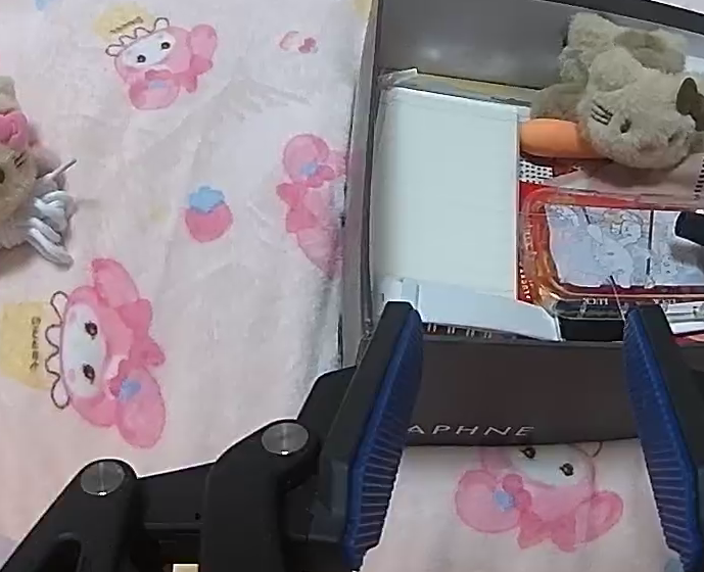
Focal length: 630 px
> If you measured straight from the brown cat plush at (630, 98) to the pink bow at (0, 130) with a ruler, what would you get, in m? Round it.
Approximately 0.32 m.
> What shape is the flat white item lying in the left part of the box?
Rectangular
> Who's closer to the camera, the brown cat plush at (630, 98) or the spot at (368, 380)?
The spot at (368, 380).
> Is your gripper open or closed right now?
It's open.
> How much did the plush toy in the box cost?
I can't tell its price from a photo.
